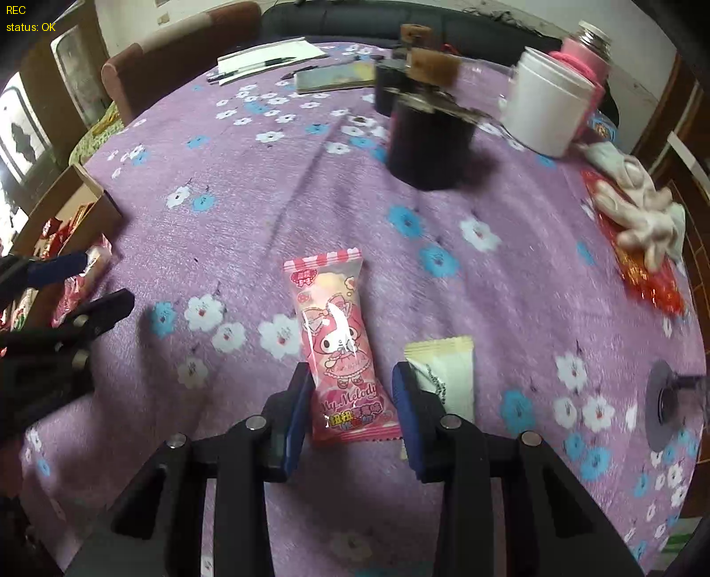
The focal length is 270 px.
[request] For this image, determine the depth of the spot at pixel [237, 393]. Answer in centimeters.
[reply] About 12.0 centimetres
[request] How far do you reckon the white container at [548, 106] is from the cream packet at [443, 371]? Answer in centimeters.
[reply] About 26.2 centimetres
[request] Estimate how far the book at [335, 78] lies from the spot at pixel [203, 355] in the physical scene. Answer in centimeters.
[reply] About 34.0 centimetres
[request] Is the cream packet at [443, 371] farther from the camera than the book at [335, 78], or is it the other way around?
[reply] The book
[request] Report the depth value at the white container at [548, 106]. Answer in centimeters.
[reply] About 15.9 centimetres
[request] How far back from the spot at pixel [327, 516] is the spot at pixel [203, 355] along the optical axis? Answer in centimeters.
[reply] About 3.3 centimetres
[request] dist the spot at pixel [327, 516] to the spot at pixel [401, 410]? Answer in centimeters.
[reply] About 6.6 centimetres
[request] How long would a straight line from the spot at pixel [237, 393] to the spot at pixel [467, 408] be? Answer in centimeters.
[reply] About 11.2 centimetres
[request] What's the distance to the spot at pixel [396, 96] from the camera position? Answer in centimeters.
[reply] About 13.8 centimetres
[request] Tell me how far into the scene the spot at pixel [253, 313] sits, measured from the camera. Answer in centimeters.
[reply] About 13.8 centimetres
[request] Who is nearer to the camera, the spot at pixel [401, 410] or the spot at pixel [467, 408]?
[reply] The spot at pixel [401, 410]
